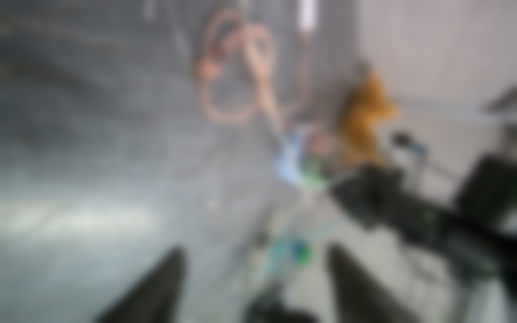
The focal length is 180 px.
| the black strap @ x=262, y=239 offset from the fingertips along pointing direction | 169 mm. |
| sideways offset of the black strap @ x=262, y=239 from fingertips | Right by 9 mm. |
